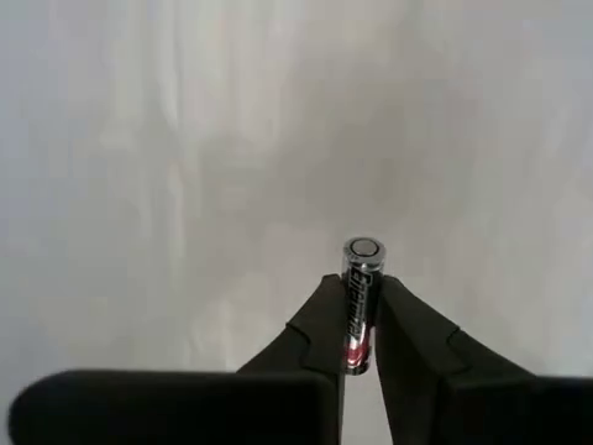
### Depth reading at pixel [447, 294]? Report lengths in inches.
6.1 inches

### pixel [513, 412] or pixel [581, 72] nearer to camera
Pixel [513, 412]

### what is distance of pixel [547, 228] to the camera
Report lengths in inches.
5.7 inches

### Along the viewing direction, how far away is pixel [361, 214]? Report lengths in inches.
5.8 inches

